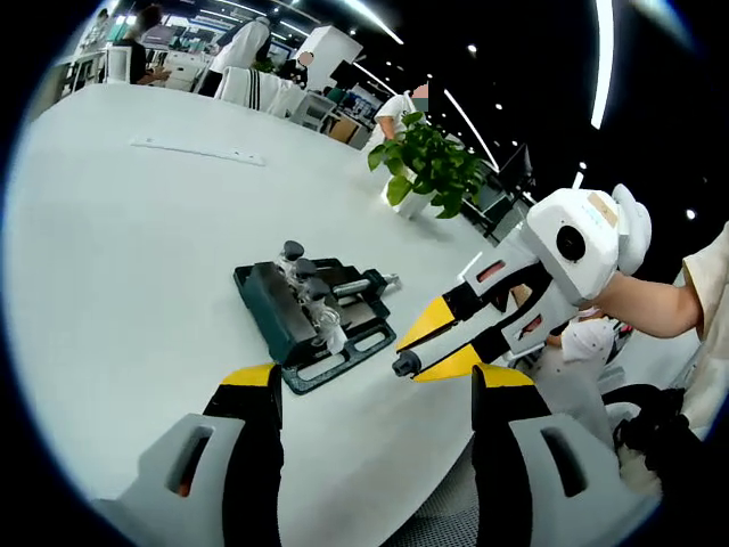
Distance from camera: which is greater, point (330, 188) or the stopper at (407, 362)? Answer in a sentence.
Answer:
Point (330, 188) is more distant.
Which is further into the scene, point (459, 362) or point (478, 244)? Answer in a sentence.
Answer:
Point (478, 244), it's more distant.
For point (496, 326) and point (349, 366), which is farther from the camera? Answer in a sentence.
Answer:
Point (349, 366) is the more distant one.
closer to camera: point (423, 411) or point (302, 101)? Answer in a sentence.
Answer:
Point (423, 411) is the nearer one.
